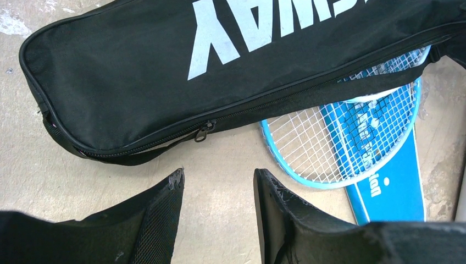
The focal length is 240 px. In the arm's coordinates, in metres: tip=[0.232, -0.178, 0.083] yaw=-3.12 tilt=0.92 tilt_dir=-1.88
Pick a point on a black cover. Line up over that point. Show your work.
Black cover: pixel (151, 71)
Going straight down, the gripper lands at: (196, 163)
Gap right in the picture ≈ -0.042 m
Gap up in the picture ≈ 0.070 m
Picture right, in the arm's axes = (cos(yaw), sin(yaw)) = (cos(-3.12), sin(-3.12)) = (-1.000, -0.022)
Picture up, in the arm's axes = (-sin(yaw), cos(yaw)) = (0.022, -1.000)
Move = gap right × picture right + gap up × picture up = -0.042 × (-1.000, -0.022) + 0.070 × (0.022, -1.000) = (0.044, -0.069) m
Goal = tip + move = (0.232, -0.178) + (0.044, -0.069) = (0.276, -0.247) m
Length of the move = √(0.044² + (-0.069)²) = 0.082 m
Lined up already (within 0.02 m)? 0.082 ≥ 0.02, so no
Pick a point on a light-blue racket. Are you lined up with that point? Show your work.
Light-blue racket: pixel (332, 141)
Going straight down, the gripper lands at: (196, 163)
Gap right in the picture ≈ 0.154 m
Gap up in the picture ≈ 0.020 m
Picture right, in the arm's axes = (cos(yaw), sin(yaw)) = (cos(-3.12), sin(-3.12)) = (-1.000, -0.022)
Picture up, in the arm's axes = (-sin(yaw), cos(yaw)) = (0.022, -1.000)
Move = gap right × picture right + gap up × picture up = 0.154 × (-1.000, -0.022) + 0.020 × (0.022, -1.000) = (-0.154, -0.023) m
Goal = tip + move = (0.232, -0.178) + (-0.154, -0.023) = (0.078, -0.201) m
Length of the move = √((-0.154)² + (-0.023)²) = 0.156 m
Lined up (within 0.02 m)? 0.156 ≥ 0.02, so no
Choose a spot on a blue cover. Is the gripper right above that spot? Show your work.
Blue cover: pixel (390, 202)
Going straight down, the gripper lands at: (196, 163)
Gap right in the picture ≈ 0.247 m
Gap up in the picture ≈ -0.057 m
Picture right, in the arm's axes = (cos(yaw), sin(yaw)) = (cos(-3.12), sin(-3.12)) = (-1.000, -0.022)
Picture up, in the arm's axes = (-sin(yaw), cos(yaw)) = (0.022, -1.000)
Move = gap right × picture right + gap up × picture up = 0.247 × (-1.000, -0.022) + (-0.057) × (0.022, -1.000) = (-0.248, 0.052) m
Goal = tip + move = (0.232, -0.178) + (-0.248, 0.052) = (-0.016, -0.126) m
Length of the move = √((-0.248)² + 0.052²) = 0.253 m
Lined up (within 0.02 m)? 0.253 ≥ 0.02, so no
